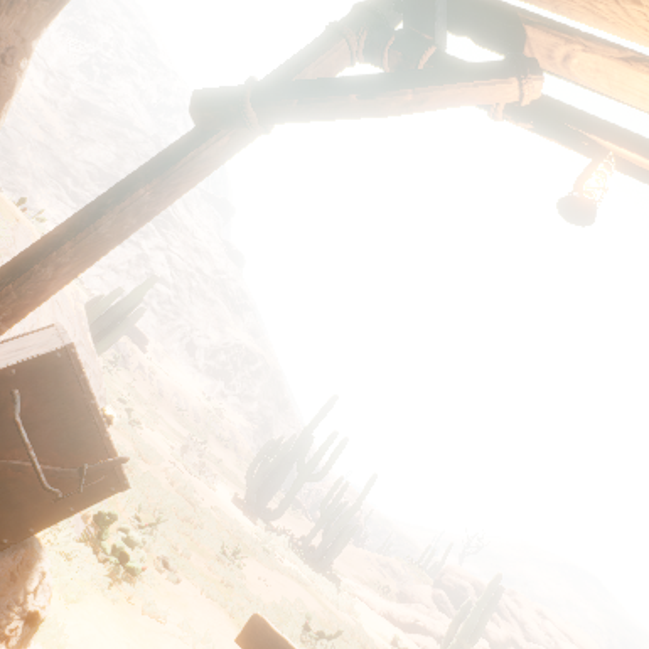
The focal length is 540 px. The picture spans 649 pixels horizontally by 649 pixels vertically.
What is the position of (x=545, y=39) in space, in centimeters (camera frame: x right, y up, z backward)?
(139, 179, -307)

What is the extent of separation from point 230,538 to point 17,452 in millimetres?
10862

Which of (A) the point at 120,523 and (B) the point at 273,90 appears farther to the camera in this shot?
(A) the point at 120,523

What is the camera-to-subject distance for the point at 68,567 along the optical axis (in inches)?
210

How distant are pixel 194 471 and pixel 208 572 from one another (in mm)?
10850

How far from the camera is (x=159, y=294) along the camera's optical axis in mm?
51577

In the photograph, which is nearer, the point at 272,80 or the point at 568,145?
the point at 568,145

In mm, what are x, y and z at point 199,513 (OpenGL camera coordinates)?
(-2664, -4139, -13112)

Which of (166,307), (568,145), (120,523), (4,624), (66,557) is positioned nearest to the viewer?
(568,145)

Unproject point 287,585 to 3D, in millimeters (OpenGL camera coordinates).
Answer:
(-728, -6014, -13538)

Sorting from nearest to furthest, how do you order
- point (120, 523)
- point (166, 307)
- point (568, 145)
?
1. point (568, 145)
2. point (120, 523)
3. point (166, 307)

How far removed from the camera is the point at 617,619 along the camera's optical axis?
77923mm

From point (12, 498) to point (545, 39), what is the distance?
4.21 metres

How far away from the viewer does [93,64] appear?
70491 mm

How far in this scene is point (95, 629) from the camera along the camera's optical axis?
16.6 feet

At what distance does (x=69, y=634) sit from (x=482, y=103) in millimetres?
4865

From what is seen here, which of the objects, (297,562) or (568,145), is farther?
(297,562)

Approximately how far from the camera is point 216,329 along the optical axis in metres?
56.1

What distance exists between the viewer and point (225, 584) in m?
10.2

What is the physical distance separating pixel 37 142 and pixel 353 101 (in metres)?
53.9

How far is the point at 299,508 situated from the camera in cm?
3526

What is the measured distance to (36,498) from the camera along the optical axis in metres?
3.57

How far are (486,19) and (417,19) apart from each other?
484 mm
